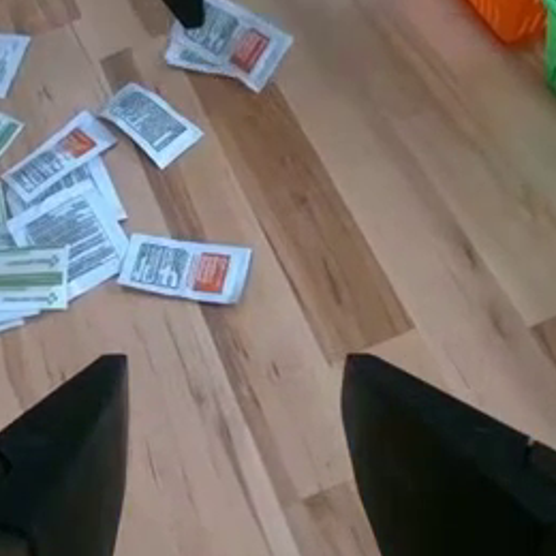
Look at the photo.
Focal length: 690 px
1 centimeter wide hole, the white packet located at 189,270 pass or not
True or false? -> False.
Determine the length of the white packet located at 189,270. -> 6 centimeters.
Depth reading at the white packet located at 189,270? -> 35 centimeters.
